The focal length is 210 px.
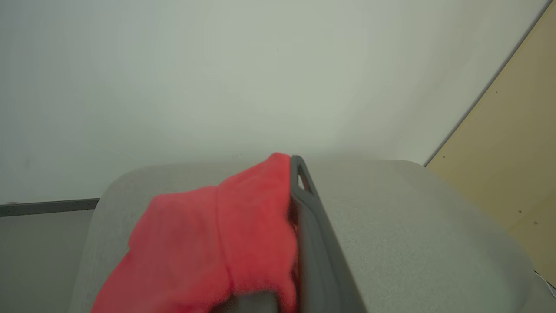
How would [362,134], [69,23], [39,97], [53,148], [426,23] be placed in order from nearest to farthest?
[69,23], [39,97], [53,148], [426,23], [362,134]

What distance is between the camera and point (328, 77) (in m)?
0.669

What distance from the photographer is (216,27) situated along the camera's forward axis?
0.485m

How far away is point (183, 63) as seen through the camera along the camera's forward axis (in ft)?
1.683

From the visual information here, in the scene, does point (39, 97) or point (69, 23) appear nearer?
point (69, 23)

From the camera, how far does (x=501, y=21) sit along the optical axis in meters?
0.734

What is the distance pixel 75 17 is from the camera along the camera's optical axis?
1.282 feet

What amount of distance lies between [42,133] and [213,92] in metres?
0.429

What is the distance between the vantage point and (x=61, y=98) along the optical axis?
1.546 ft

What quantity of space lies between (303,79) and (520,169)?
33.08 inches

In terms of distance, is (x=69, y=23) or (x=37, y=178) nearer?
(x=69, y=23)

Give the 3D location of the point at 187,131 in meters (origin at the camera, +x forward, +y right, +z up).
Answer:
(0.638, -0.268, 0.070)

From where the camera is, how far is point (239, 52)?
1.765ft

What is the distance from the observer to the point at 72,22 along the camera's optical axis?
39.4 cm

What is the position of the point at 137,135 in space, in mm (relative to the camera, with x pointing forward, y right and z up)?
(593, -393, 53)

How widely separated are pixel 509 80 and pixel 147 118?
1240 mm

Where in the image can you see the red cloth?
(209, 235)

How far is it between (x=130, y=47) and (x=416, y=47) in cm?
82.4
